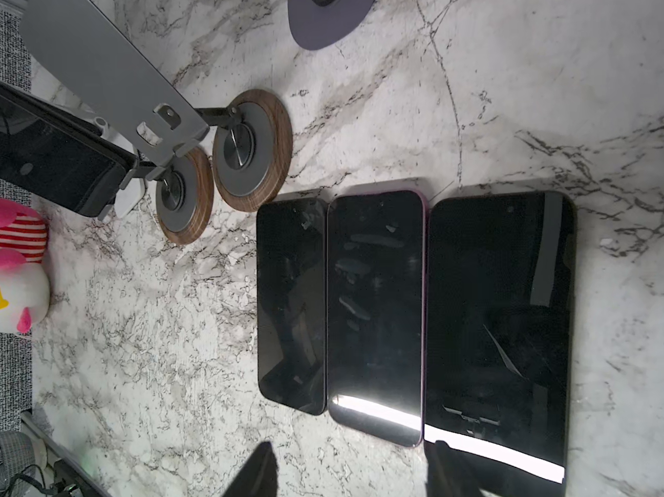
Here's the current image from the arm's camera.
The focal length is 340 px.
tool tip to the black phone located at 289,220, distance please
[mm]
That's about 185 mm.
